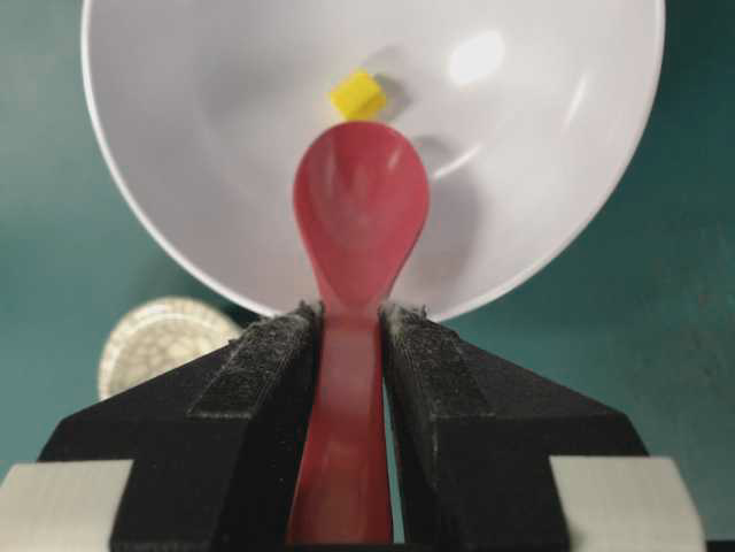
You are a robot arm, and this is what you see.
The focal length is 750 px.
Q1. Need depth of the spot at pixel (428, 89) from the camera. Measure in centimeters.
A1. about 23.7 centimeters

Q2. Depth of the spot at pixel (507, 489) from the viewer (centimeters)?
A2. about 7.6 centimeters

Q3. distance from camera to the spot at pixel (125, 137) (centimeters)?
A3. about 20.0 centimeters

Q4. How far is the spot at pixel (679, 459) from where the picture was taken (centimeters)?
A4. about 24.9 centimeters

Q5. Report the depth value at the spot at pixel (32, 487). Measure in centimeters.
A5. about 7.5 centimeters

Q6. I need to know if the spot at pixel (222, 120) is closer than 13 centimeters to the camera. Answer yes or no.
A6. no

Q7. Estimate how far from the lens the spot at pixel (264, 73) is. Measure in centimeters.
A7. about 23.2 centimeters

Q8. Please estimate how far the spot at pixel (222, 120) lies from the spot at pixel (125, 137). Measure in centimeters.
A8. about 3.3 centimeters

